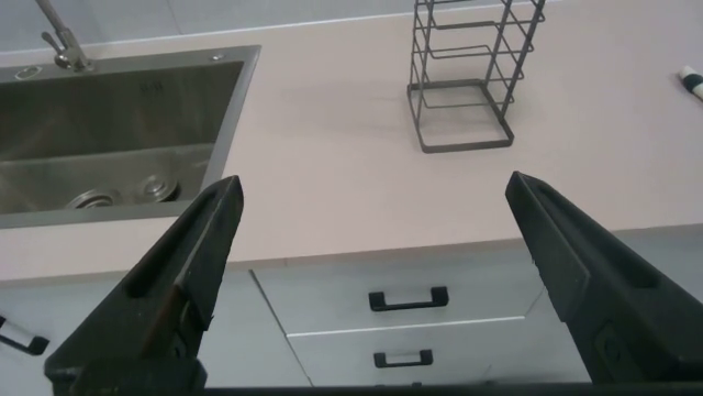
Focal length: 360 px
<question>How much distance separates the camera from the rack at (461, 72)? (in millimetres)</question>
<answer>610 millimeters</answer>
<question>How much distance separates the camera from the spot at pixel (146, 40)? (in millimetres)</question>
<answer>795 millimeters</answer>
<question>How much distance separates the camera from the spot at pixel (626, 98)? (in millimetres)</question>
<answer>531 millimeters</answer>
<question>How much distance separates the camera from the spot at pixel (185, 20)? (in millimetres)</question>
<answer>770 millimeters</answer>
